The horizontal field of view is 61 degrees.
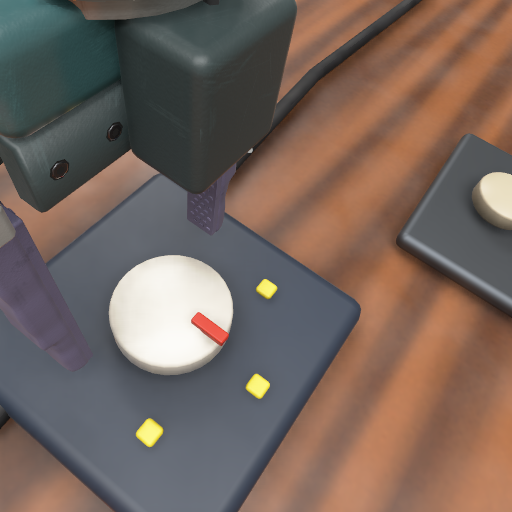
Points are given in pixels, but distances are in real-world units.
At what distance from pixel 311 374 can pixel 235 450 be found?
54 mm

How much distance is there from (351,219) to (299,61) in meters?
0.18

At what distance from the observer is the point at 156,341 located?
196mm

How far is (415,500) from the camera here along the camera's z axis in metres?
0.22

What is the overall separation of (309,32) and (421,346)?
31.9 cm

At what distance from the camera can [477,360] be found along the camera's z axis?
0.862ft

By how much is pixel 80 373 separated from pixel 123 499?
0.06 metres

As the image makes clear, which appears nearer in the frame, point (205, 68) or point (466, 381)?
point (205, 68)

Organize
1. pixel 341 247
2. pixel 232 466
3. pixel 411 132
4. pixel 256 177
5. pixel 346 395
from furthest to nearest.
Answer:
pixel 411 132 → pixel 256 177 → pixel 341 247 → pixel 346 395 → pixel 232 466

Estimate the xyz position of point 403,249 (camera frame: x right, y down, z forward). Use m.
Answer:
(0.100, -0.004, 0.294)

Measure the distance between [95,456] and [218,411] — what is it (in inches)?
2.25

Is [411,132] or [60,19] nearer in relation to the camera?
[60,19]

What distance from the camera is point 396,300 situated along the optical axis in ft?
0.91

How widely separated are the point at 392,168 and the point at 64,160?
29.5cm

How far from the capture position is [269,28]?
0.268 feet

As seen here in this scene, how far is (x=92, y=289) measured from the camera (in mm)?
232

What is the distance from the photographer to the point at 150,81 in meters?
0.08

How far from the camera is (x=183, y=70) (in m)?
0.07

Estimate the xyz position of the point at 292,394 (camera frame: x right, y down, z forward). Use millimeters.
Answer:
(18, 70, 218)

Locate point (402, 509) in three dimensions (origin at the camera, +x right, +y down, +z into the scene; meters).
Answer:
(0.072, 0.125, 0.214)

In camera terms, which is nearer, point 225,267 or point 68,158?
point 68,158

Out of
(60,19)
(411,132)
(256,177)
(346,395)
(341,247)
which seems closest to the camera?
(60,19)

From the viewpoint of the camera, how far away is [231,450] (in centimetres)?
20.0
